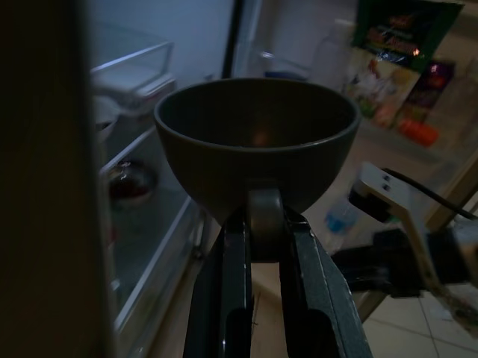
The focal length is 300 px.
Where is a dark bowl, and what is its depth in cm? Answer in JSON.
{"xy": [234, 134], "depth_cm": 19.3}
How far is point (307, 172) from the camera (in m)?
0.11
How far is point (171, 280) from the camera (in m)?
0.78
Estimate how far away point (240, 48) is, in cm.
61.3
